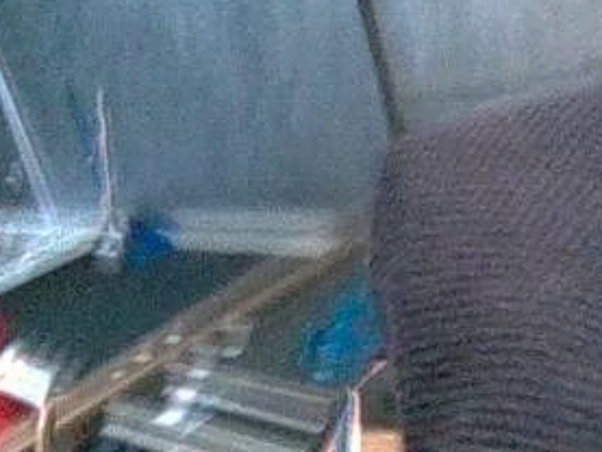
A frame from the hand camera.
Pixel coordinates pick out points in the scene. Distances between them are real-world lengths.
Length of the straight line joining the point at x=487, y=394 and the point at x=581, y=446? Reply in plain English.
0.8 centimeters or so.
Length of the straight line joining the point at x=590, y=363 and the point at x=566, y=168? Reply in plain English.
2.0 centimeters or so.
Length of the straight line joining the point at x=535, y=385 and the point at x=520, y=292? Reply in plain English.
0.9 centimeters or so.
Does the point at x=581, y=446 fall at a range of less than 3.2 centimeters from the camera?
No
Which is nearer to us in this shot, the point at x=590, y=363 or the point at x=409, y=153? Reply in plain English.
The point at x=590, y=363 is closer to the camera.
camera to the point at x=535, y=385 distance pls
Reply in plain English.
6.4 centimeters, roughly.
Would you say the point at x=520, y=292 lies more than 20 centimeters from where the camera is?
No
